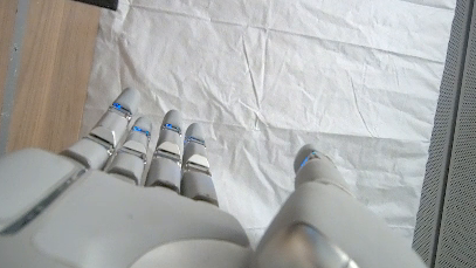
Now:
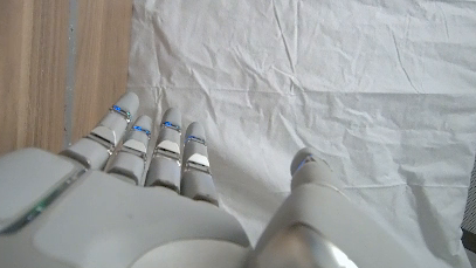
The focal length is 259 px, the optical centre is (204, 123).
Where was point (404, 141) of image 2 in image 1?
[358, 181]
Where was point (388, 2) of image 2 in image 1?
[348, 50]
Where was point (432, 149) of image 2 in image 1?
[383, 190]
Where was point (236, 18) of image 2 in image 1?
[206, 49]
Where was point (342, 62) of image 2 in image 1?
[304, 102]
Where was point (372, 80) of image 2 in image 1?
[332, 121]
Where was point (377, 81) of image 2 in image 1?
[336, 122]
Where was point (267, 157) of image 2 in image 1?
[228, 191]
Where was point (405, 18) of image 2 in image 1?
[362, 65]
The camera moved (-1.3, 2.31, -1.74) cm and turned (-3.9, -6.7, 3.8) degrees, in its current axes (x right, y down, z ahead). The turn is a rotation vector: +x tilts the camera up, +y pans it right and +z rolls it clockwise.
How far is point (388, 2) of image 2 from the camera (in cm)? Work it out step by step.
Same point in image 1: (348, 50)
Lens distortion: small, but non-square pixels can throw off triangulation
Estimated depth ~ 57.0 cm
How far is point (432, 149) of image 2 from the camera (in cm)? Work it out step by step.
Same point in image 1: (383, 190)
Lens distortion: small, but non-square pixels can throw off triangulation
Estimated depth ~ 61.8 cm
